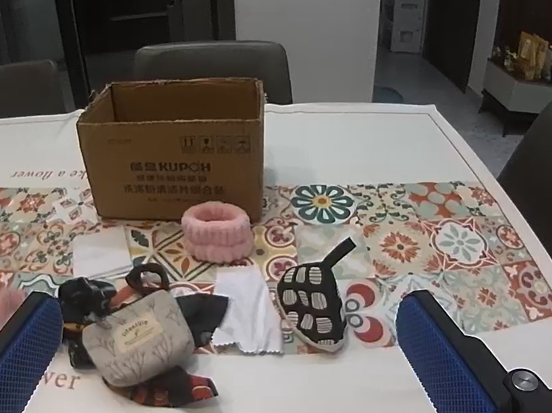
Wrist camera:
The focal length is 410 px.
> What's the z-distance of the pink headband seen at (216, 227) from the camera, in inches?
17.9 in
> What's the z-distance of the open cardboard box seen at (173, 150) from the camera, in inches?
18.7 in
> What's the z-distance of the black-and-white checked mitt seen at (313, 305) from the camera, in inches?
14.2 in
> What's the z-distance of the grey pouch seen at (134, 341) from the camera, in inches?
13.7 in
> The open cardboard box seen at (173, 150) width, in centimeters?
22.8 cm
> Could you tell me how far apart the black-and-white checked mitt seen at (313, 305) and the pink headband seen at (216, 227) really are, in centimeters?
14.7 cm
